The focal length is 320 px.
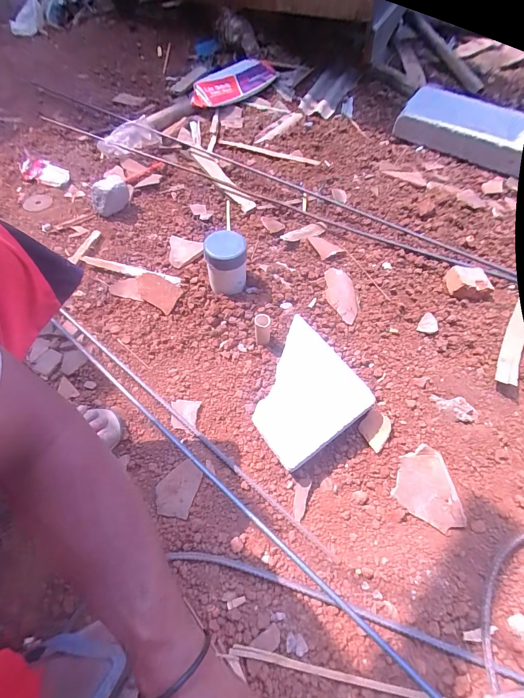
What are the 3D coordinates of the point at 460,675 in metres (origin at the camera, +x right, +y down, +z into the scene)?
(0.264, 0.435, 0.418)

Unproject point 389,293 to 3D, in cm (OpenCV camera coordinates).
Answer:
(29.7, -13.0, 73.2)

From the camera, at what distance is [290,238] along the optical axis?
32.35 inches

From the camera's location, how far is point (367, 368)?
64.7cm

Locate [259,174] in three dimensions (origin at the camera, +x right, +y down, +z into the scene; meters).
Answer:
(-0.006, -0.512, 0.922)

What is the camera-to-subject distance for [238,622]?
46.5 centimetres

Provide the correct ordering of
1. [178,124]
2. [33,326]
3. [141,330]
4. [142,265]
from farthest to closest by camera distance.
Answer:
[178,124], [142,265], [141,330], [33,326]

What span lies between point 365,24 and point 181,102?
64.7 cm

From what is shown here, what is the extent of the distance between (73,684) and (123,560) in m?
0.307

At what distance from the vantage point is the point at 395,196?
86.5cm

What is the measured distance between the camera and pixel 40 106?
3.500ft

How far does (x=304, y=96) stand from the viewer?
1.093m

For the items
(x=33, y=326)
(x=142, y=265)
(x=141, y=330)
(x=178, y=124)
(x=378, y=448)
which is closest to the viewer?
(x=33, y=326)

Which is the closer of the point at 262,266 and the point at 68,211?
the point at 262,266

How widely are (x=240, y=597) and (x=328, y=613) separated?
0.132 metres

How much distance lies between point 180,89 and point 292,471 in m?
1.303

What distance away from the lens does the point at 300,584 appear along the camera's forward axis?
47.6 cm

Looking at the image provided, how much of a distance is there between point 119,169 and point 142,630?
1.109 metres

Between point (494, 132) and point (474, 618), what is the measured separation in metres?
1.110

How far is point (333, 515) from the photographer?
1.723ft

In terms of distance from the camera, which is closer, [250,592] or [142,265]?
[250,592]

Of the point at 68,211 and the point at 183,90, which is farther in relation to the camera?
the point at 183,90

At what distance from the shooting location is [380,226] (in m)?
0.830
